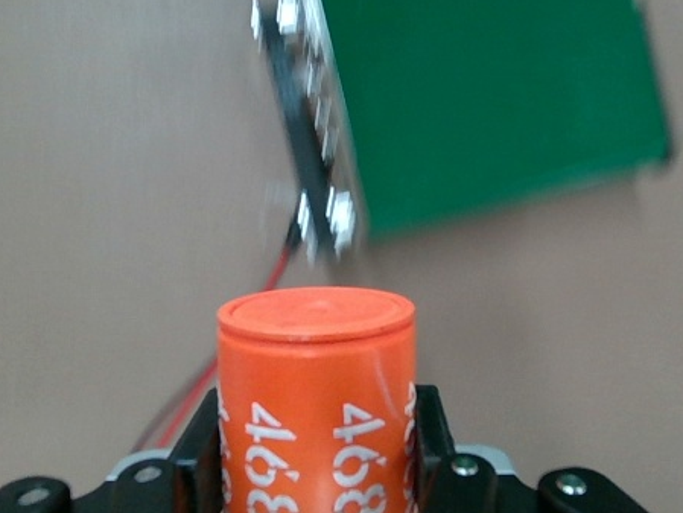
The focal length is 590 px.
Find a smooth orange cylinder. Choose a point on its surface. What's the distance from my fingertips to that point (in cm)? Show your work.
Where the fingertips would meet: at (324, 418), depth ≈ 16.4 cm
Smooth orange cylinder: at (317, 363), depth ≈ 11.2 cm
Ahead = object depth − fingertip depth = 11.2 − 16.4 = -5.2 cm
Right of the fingertips ≈ 0.2 cm
Down from the fingertips ≈ -3.0 cm
Total distance = √(ahead² + right² + down²) = √((-5.2)² + 0.2² + (-3.0)²) = 6.0 cm
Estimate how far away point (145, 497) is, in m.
0.11
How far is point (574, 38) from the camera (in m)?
0.27
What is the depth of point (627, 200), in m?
0.35
